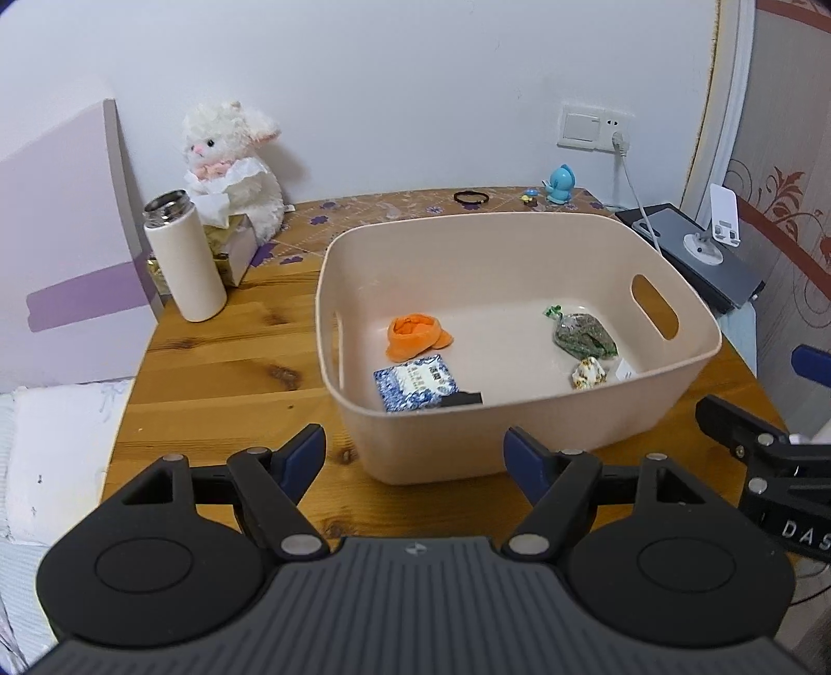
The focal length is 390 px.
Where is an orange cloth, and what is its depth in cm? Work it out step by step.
Location: (416, 335)
Edges: (386, 344), (440, 326)
Size in the image = √((440 − 386)² + (344 − 326)²) = 57 px
Real size ≈ 5.4 cm
Distance from the camera = focal length × real size / size in the image = 390 × 5.4 / 57 = 36.9 cm
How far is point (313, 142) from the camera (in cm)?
57.1
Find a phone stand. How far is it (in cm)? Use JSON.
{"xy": [696, 250], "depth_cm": 61.1}
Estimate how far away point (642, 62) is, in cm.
51.4
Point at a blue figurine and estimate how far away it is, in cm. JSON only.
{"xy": [561, 185], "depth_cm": 61.0}
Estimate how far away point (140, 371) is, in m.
0.364
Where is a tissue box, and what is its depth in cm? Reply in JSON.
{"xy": [234, 244], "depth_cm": 45.4}
